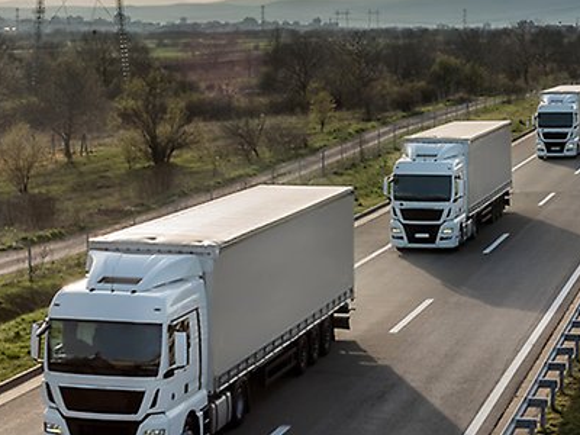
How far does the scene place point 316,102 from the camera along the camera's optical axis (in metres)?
74.6

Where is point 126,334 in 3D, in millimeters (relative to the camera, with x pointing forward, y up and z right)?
(15943, -1697, -2331)

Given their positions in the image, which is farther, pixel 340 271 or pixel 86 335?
pixel 340 271

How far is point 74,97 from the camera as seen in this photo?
72.2m

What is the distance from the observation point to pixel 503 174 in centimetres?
3688

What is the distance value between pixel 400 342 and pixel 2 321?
37.9 feet

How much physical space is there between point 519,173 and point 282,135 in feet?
70.2

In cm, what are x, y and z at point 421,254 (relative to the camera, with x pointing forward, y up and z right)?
(3209, -110, 393)

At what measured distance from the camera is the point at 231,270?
17.5 metres

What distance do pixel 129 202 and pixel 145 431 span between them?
34814 mm

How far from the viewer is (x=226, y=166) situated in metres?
58.9

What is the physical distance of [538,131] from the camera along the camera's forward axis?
2014 inches

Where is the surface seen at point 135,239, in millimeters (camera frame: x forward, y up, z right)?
(17719, -371, -2440)

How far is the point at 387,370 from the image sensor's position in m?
21.1

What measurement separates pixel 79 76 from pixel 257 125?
13.6 m

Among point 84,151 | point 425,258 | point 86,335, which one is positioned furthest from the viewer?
point 84,151

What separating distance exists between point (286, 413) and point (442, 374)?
3.47 metres

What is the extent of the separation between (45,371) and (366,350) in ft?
27.1

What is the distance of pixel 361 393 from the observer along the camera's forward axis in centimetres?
1978

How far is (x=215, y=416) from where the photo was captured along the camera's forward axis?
1725 cm

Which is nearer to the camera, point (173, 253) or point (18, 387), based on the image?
point (173, 253)

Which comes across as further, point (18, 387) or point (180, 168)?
point (180, 168)

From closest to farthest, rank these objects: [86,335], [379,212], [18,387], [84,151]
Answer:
[86,335] < [18,387] < [379,212] < [84,151]
